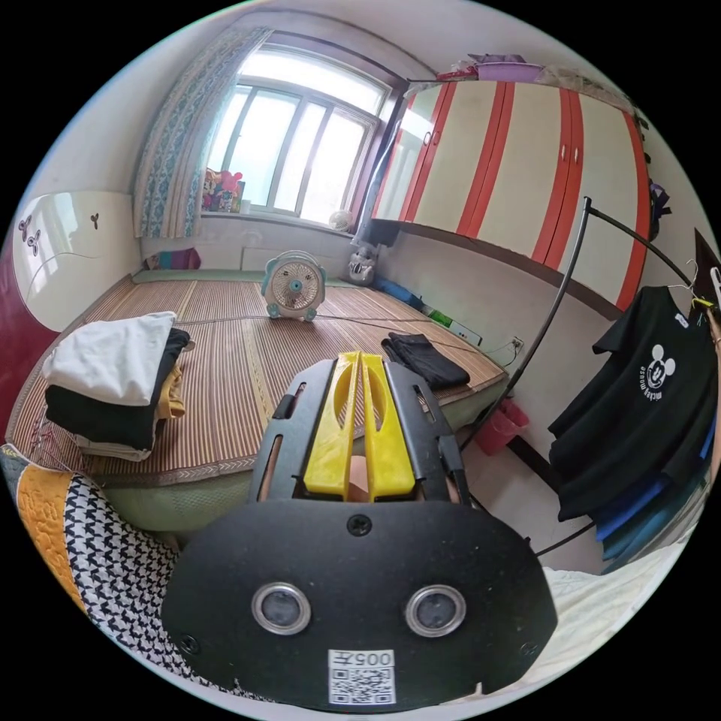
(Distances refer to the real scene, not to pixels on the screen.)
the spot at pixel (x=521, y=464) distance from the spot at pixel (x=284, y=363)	2.03 m
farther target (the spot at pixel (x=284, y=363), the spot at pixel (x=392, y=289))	the spot at pixel (x=392, y=289)
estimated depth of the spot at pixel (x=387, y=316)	1.58 m
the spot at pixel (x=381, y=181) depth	1.61 m
